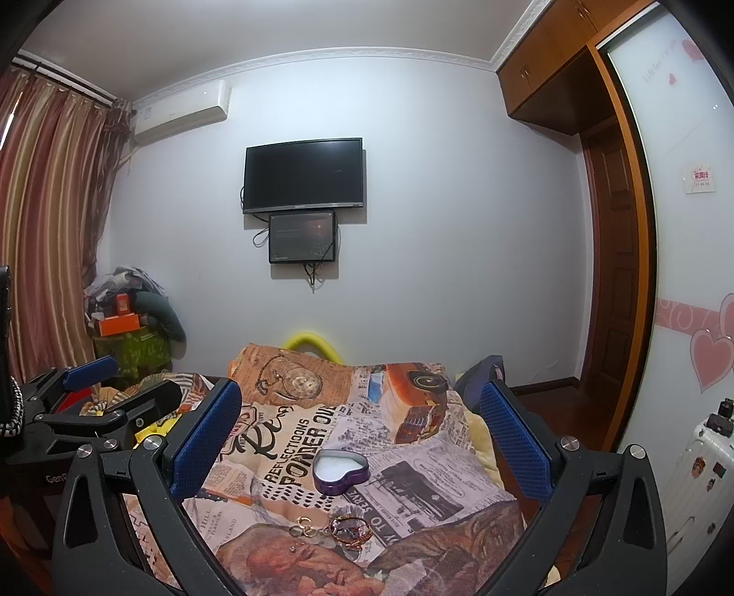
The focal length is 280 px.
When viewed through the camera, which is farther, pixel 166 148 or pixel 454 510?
pixel 166 148

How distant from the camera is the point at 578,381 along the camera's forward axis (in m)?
1.69

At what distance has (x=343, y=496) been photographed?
0.39 metres

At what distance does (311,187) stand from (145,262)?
4.464 ft

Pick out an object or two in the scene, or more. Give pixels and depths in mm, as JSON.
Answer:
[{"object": "box", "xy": [339, 470], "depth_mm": 435}]

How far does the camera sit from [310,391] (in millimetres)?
840

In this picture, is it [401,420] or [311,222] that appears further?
[311,222]

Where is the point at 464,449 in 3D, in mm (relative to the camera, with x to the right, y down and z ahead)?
(244, 334, 554)

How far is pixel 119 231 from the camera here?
1.62 metres

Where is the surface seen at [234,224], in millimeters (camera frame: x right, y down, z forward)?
(-783, -499, 1626)

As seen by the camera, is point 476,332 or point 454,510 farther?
point 476,332

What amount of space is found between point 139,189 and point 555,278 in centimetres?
318.5

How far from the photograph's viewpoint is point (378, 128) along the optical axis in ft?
5.04

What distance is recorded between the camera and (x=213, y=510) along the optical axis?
11.25 inches

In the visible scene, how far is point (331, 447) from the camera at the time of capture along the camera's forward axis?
51.8 cm

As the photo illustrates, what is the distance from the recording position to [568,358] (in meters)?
1.75

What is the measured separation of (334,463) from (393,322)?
1284 millimetres

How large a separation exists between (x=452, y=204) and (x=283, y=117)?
1233mm
